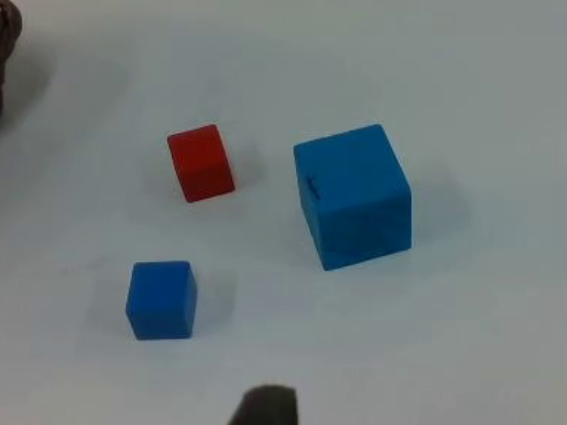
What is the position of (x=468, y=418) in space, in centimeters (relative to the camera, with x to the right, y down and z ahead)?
(8.5, 9.4, 41.1)

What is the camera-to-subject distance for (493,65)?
560 millimetres

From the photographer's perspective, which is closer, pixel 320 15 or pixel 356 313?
pixel 356 313

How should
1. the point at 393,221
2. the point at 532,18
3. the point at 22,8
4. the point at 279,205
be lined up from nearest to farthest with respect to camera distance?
the point at 393,221 → the point at 279,205 → the point at 532,18 → the point at 22,8

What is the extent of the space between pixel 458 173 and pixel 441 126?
0.039m

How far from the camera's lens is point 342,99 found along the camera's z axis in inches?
21.84

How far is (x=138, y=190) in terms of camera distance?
1.723ft

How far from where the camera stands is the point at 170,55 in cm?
60.0

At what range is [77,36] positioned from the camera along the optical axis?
623 millimetres

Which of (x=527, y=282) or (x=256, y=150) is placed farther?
(x=256, y=150)

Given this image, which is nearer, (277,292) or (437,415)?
(437,415)

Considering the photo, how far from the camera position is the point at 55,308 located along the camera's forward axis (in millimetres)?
478

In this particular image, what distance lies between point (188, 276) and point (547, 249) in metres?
0.186

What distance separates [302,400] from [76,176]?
0.203m

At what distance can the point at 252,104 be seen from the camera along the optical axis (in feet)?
1.843

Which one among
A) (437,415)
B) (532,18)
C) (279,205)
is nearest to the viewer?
(437,415)

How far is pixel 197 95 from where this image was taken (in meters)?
0.572

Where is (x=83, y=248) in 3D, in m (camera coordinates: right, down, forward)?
(-0.109, 0.019, 0.502)

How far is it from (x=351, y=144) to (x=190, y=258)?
108 millimetres

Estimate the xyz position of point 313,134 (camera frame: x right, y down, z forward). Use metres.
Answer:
(0.018, -0.047, 0.539)

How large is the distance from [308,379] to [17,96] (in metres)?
0.285

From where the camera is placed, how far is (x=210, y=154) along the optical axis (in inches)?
19.64

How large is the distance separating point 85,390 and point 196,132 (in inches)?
6.03
